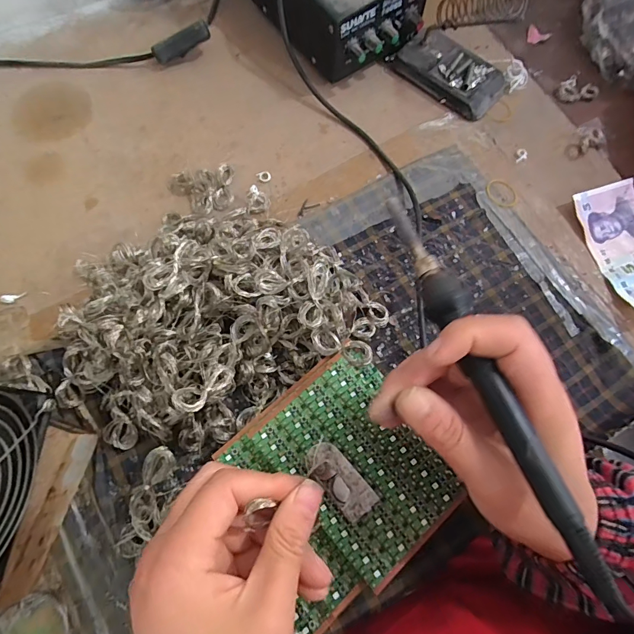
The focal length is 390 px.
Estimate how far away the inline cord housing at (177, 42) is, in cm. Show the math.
Opposite edges: (153, 57), (208, 27)
Physical size ≈ 6.4 cm
Size in the image = √((208 - 153)² + (57 - 27)²) = 63 px
Distance from the camera = focal length · physical size / size in the image = 390 · 6.4 / 63 = 39.6 cm
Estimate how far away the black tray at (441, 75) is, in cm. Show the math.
Opposite edges: (404, 44), (494, 105)
Physical size ≈ 11.2 cm
Size in the image = √((494 - 404)² + (105 - 44)²) = 109 px
Distance from the camera = focal length · physical size / size in the image = 390 · 11.2 / 109 = 40.1 cm
